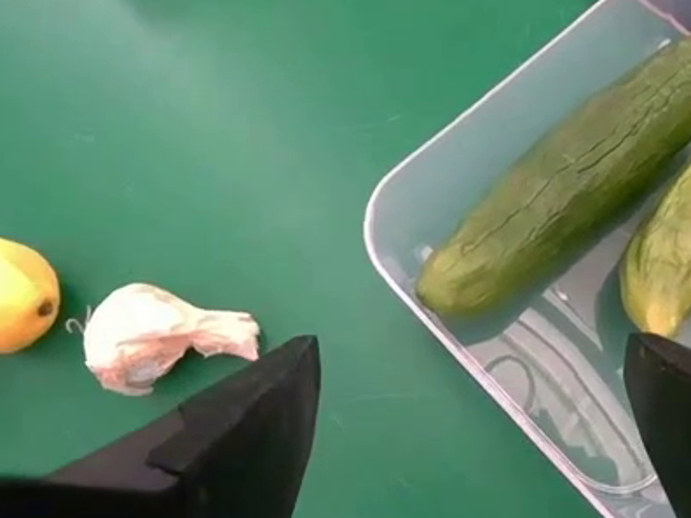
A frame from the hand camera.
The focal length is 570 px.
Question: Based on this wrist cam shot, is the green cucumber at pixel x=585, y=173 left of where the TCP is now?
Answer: No.

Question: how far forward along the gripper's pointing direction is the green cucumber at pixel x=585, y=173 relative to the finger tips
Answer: ~115 mm.

